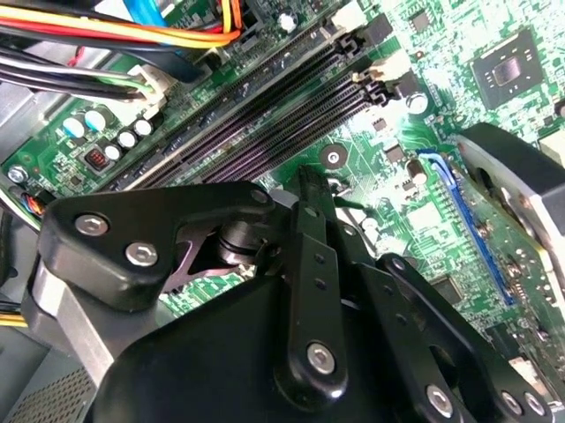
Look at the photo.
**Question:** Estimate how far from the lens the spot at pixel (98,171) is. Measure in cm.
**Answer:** 14.5 cm

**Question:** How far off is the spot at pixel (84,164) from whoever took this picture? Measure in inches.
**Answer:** 6.0 in

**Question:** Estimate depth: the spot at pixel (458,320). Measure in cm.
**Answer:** 10.2 cm

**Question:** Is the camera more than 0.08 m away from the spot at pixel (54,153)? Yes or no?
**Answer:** yes

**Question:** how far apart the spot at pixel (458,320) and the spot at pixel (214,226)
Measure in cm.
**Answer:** 7.7 cm

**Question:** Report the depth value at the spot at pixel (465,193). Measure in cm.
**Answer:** 13.2 cm

